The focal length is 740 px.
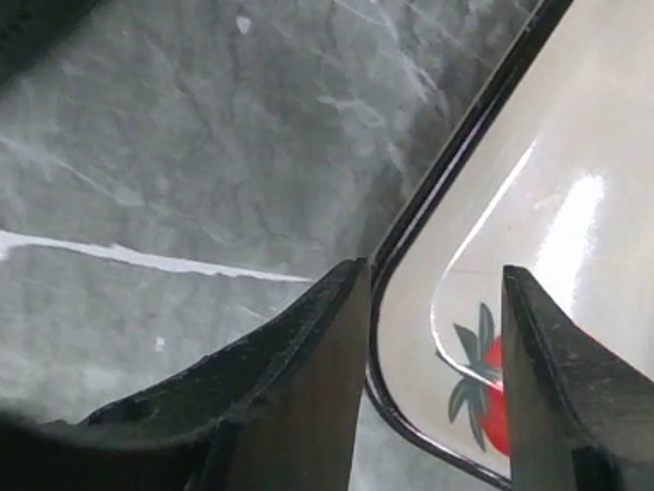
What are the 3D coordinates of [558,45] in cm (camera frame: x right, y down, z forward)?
(6.7, -5.8, 20.5)

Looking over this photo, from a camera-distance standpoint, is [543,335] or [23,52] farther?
[23,52]

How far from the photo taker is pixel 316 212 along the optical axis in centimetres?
21.9

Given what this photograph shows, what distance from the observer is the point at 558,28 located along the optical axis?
203 millimetres

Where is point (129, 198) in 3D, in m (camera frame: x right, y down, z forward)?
(-0.053, -0.013, 0.217)

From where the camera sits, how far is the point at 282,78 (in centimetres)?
20.9

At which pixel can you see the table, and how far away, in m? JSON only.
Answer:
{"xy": [83, 174], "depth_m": 0.215}

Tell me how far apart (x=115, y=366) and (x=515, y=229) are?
0.404 ft

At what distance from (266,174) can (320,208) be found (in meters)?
0.018

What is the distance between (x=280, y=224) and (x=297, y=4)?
0.204 feet

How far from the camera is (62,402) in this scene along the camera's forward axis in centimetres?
23.2

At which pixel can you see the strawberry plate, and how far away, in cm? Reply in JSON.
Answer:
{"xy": [632, 251], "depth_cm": 22.3}

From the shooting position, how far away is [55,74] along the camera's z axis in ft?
0.680

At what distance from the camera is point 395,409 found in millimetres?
235

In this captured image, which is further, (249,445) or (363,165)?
(363,165)

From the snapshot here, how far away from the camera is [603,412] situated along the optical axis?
0.245ft

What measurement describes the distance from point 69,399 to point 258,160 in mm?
88

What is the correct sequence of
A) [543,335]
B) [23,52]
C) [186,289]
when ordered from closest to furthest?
[543,335]
[23,52]
[186,289]

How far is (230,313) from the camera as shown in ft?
0.744
